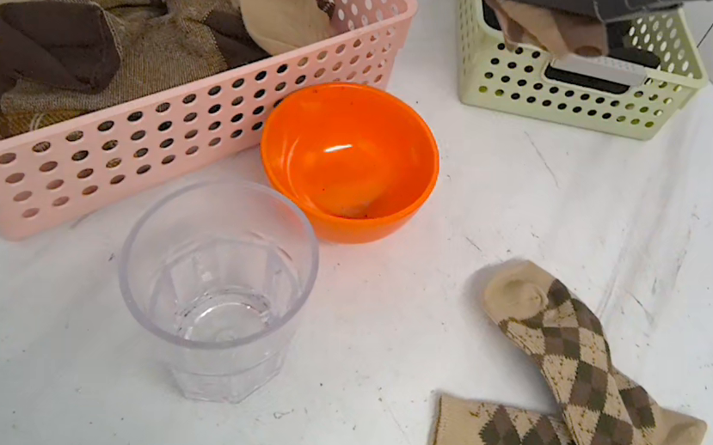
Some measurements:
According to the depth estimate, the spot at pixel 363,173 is 41 cm from the camera.
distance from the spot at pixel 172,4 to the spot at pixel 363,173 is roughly 17 cm
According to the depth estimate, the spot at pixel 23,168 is 33 cm from the camera.
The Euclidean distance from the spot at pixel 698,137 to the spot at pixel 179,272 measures 48 cm.
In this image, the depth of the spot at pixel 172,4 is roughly 42 cm.
